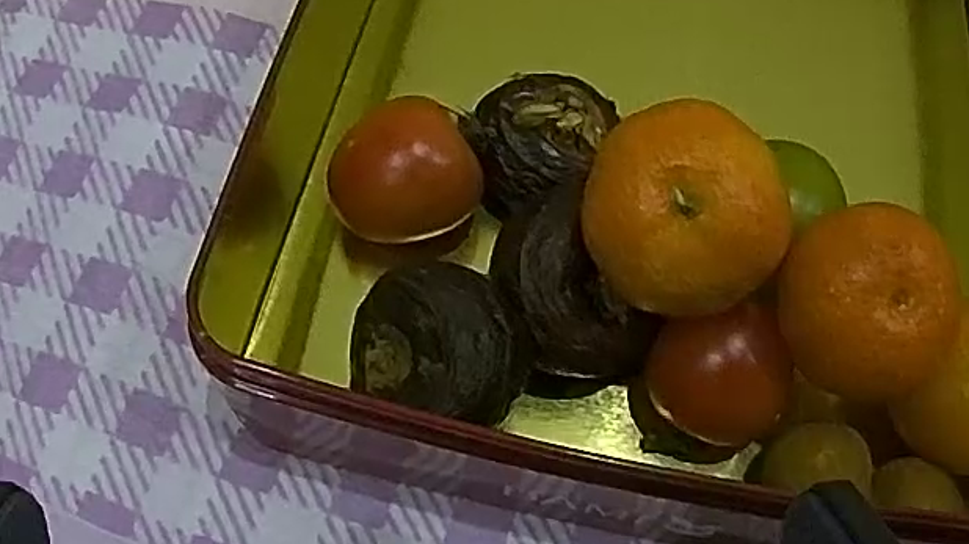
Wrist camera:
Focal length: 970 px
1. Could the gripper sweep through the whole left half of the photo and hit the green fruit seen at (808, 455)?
no
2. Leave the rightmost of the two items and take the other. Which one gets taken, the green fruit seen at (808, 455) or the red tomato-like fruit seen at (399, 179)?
the red tomato-like fruit
